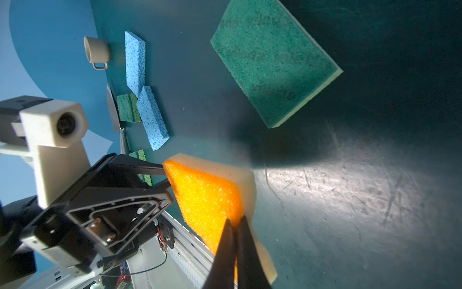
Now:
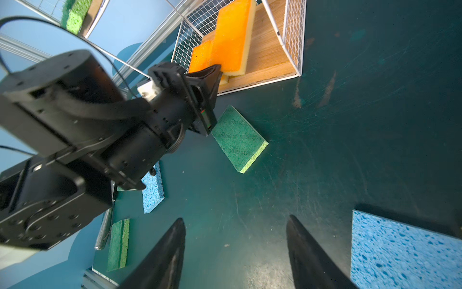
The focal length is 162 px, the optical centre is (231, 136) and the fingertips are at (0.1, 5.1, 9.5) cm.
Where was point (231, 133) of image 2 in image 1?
[255, 49]
